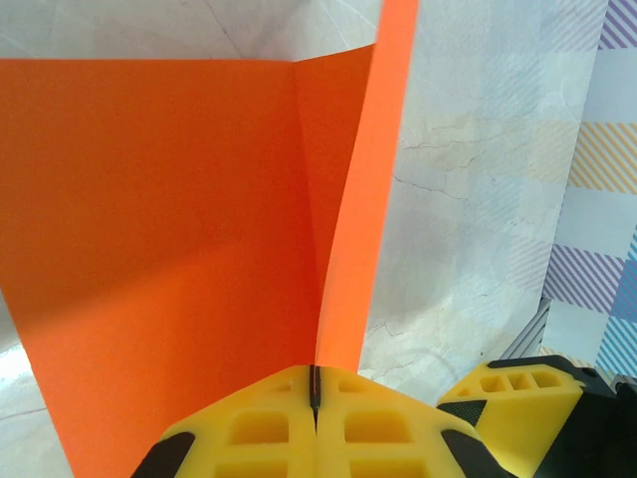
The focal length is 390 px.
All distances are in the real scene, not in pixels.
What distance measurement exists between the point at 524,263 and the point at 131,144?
1.417ft

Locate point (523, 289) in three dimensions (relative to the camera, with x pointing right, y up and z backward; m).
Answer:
(0.247, -0.058, -0.456)

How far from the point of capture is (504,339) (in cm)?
44.8

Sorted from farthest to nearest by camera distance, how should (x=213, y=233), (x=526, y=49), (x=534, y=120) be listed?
(x=534, y=120) > (x=526, y=49) > (x=213, y=233)

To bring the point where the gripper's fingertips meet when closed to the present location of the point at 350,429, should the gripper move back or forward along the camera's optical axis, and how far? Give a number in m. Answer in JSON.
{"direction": "back", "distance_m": 0.024}

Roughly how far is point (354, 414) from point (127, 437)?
90 mm

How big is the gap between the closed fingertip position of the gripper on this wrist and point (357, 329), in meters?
0.072

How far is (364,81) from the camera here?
0.395ft

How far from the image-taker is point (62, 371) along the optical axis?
0.103 metres

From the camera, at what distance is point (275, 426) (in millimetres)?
70

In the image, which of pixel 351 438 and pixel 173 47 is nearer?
pixel 351 438

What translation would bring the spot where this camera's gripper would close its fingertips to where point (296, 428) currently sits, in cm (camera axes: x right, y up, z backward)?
(-0.4, 0.4, 2.9)

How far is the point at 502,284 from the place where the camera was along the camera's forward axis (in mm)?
384

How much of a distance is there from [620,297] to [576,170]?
186 millimetres

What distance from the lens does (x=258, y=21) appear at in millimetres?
119

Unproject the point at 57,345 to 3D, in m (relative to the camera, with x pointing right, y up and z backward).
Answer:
(-0.066, -0.027, -0.100)

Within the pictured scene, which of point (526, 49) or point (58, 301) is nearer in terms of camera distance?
point (58, 301)

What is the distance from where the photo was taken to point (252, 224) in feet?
0.447

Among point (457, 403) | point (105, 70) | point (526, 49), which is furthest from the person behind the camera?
point (526, 49)

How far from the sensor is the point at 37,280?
9.3 centimetres

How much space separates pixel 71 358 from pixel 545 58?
1.248 ft

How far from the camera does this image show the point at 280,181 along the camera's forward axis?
14.1 cm

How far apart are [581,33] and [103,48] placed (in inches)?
17.70

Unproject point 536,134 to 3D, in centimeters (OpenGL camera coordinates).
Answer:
(20.3, 9.6, -35.1)

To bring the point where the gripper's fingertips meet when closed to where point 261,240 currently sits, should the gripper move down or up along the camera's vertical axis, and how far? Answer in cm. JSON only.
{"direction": "up", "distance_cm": 3.5}

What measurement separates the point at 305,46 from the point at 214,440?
124mm
